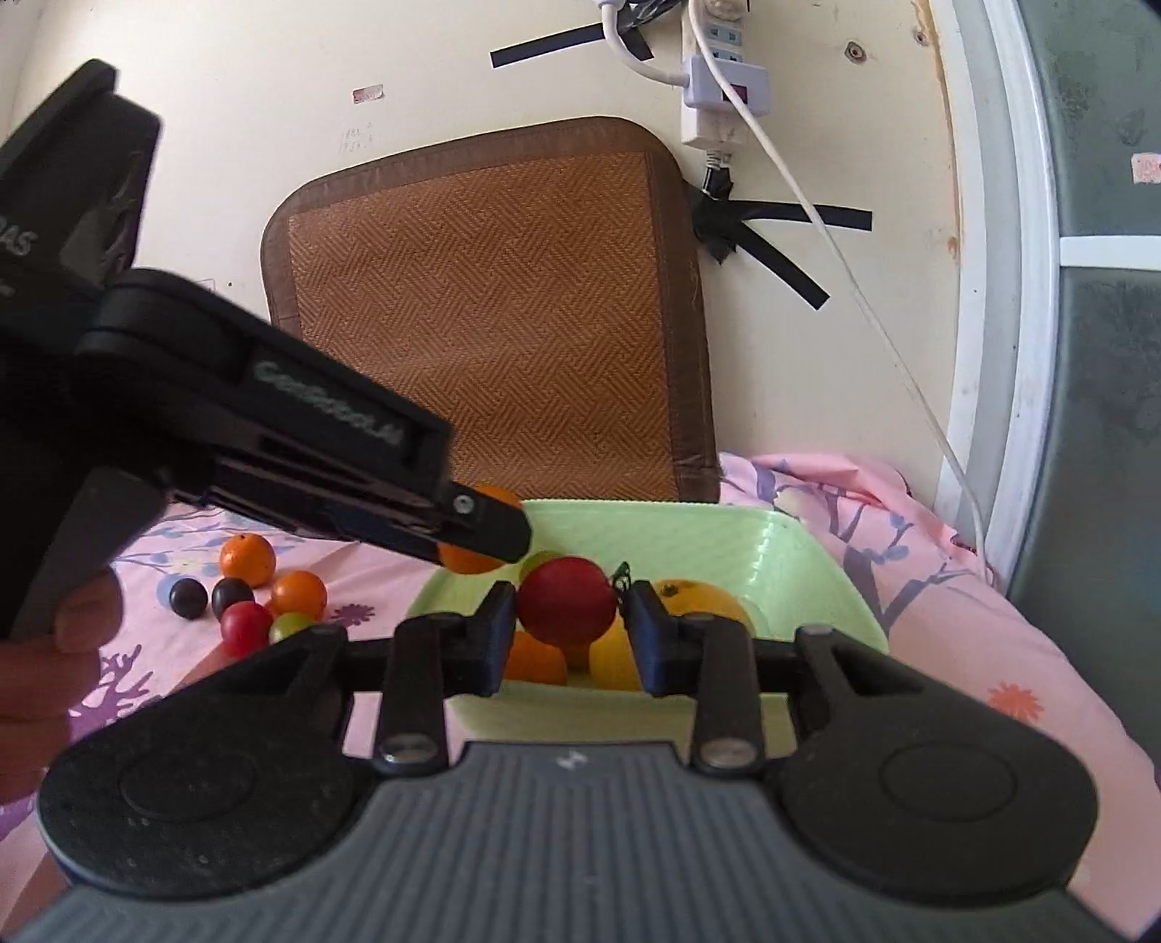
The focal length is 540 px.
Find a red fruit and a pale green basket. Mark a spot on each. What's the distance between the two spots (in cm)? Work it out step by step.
Red fruit: at (566, 603), depth ≈ 12.9 cm
Pale green basket: at (763, 558), depth ≈ 27.6 cm
Difference in the image plane ≈ 10.7 cm
Depth difference = 27.6 - 12.9 = 14.7 cm
Distance = √(difference in the image plane² + depth difference²) = √(10.7² + 14.7²) = 18.2 cm
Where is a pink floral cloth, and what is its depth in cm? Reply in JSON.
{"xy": [945, 623], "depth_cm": 23.9}
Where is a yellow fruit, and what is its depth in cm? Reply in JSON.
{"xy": [610, 656], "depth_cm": 18.8}
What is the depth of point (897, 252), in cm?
39.3
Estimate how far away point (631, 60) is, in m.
0.302
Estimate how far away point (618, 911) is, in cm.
3.4
